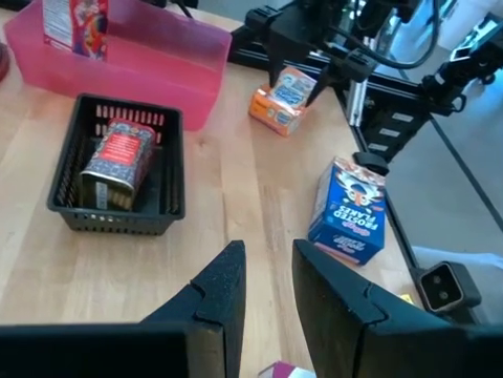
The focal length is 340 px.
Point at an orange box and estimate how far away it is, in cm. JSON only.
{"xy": [278, 108], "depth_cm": 47.9}
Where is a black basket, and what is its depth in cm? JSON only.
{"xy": [159, 206], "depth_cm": 35.7}
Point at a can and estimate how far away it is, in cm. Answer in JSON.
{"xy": [112, 174], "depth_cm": 28.7}
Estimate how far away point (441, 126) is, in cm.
252.2
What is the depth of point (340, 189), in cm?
39.7
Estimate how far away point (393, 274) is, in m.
0.397
